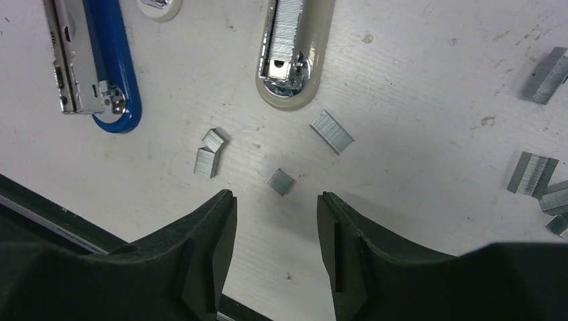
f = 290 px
What's the straight-line gap from fingertip to the silvery staple strip seen at <535, 168>?
Approximately 13.7 cm.
If I'm looking through this camera, how far away is the blue stapler seen at <95, 77>?
About 17.8 cm.
Is the blue stapler seen at <95, 77> to your left, gripper-wise? Reply YES or NO.
YES.
